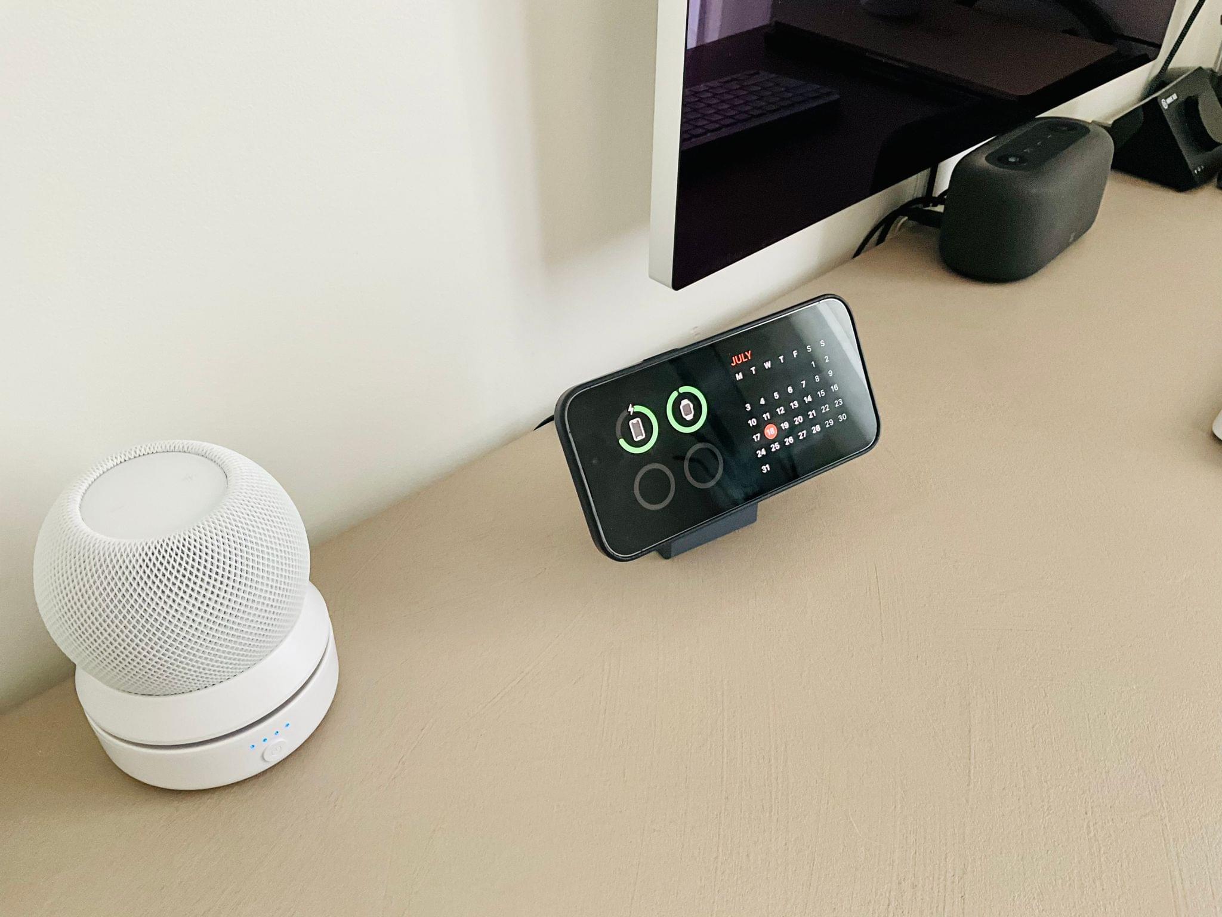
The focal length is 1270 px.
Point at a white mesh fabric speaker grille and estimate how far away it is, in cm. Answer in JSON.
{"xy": [173, 582], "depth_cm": 44.6}
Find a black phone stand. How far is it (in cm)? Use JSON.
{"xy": [710, 532], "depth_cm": 59.5}
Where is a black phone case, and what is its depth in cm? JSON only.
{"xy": [659, 360], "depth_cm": 57.1}
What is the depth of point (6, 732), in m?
0.524
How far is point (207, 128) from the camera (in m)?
0.492
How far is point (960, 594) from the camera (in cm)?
57.2
